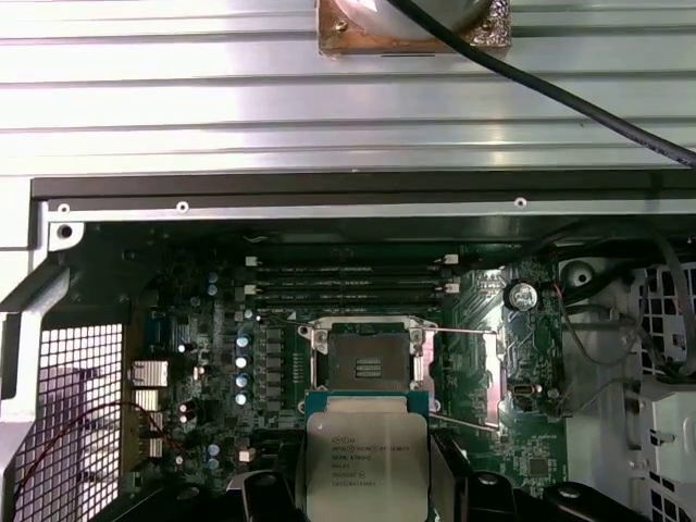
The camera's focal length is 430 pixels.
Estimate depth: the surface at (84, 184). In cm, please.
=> About 17.7 cm
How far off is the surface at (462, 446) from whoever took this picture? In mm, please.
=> About 308 mm
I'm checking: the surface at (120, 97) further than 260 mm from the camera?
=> Yes
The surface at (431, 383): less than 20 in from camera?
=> Yes
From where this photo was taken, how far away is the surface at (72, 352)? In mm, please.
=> About 232 mm
